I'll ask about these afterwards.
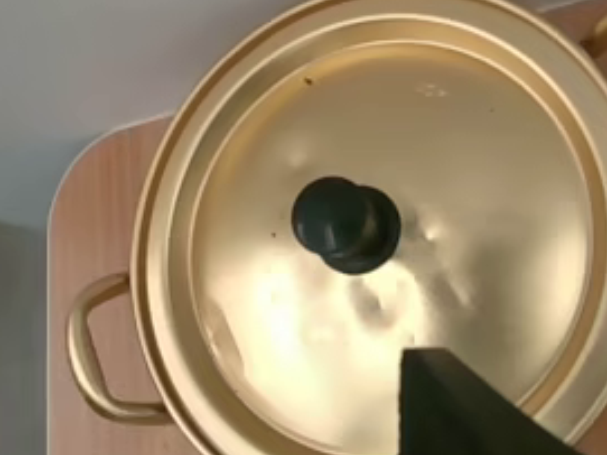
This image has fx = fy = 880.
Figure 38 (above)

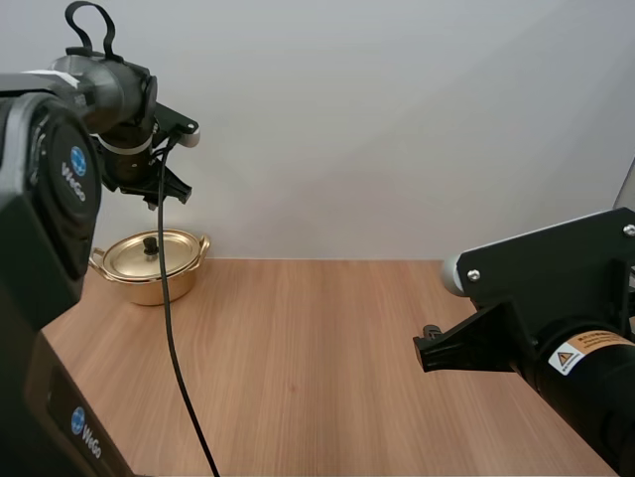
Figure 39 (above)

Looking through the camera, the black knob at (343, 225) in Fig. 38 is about 0.248 meters away.
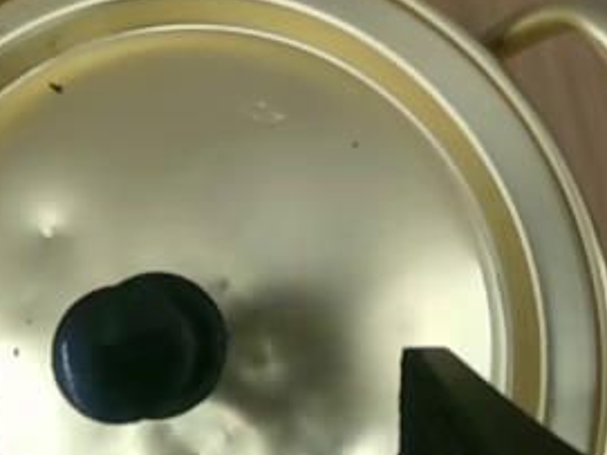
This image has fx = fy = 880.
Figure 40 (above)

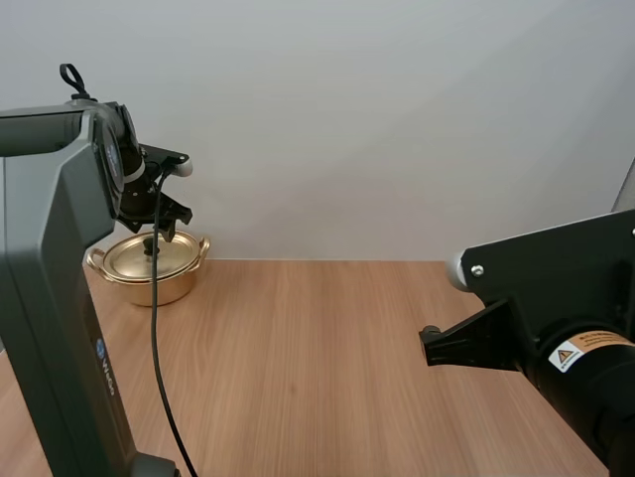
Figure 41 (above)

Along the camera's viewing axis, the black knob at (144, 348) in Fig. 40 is 0.147 meters out.
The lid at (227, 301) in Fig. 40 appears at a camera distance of 0.171 meters.
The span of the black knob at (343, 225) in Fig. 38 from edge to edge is 0.035 meters.
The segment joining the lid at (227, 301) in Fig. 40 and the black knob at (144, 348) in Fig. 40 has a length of 0.027 meters.
